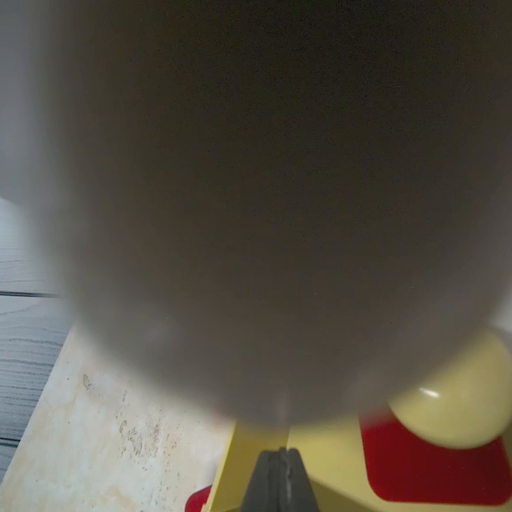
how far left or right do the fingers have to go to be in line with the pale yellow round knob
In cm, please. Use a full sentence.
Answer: The off-center distance of the pale yellow round knob from the gripper centerline is 4.0 cm right.
